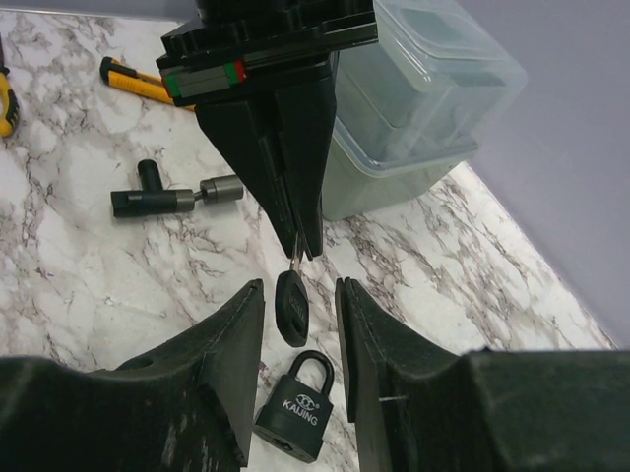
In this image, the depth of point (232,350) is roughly 0.091 m.
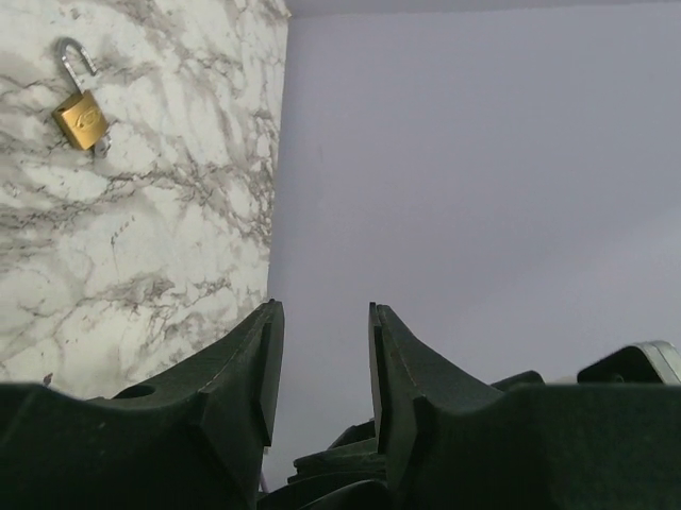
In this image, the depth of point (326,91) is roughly 0.782 m.
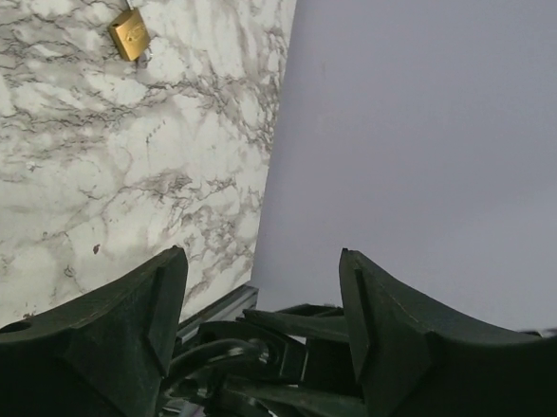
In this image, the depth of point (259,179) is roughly 0.736 m.
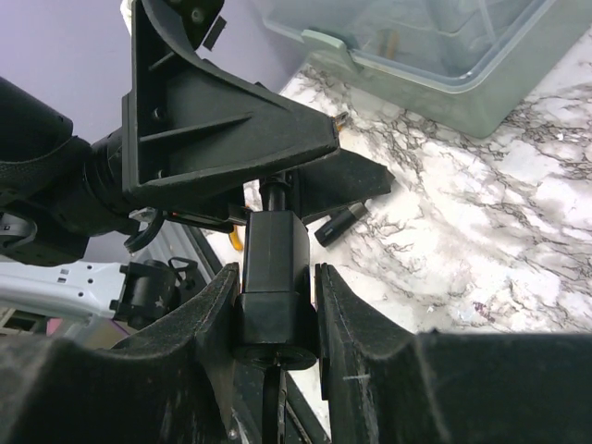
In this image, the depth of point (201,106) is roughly 0.154 m.
